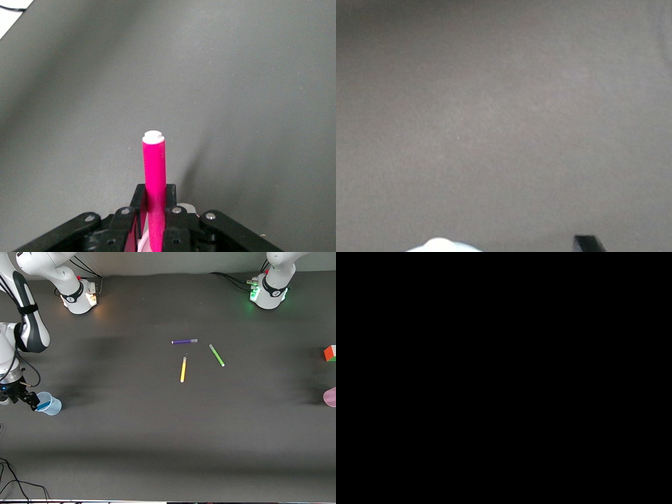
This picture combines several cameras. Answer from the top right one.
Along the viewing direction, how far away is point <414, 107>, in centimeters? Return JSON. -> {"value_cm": 34.2}
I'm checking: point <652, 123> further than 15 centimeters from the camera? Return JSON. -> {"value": true}
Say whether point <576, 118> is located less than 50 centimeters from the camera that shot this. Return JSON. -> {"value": true}
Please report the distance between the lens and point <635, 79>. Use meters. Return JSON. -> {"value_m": 0.367}
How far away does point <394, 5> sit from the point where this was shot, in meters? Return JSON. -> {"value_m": 0.358}
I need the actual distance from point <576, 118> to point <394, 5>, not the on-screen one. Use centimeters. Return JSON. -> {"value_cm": 16.3}
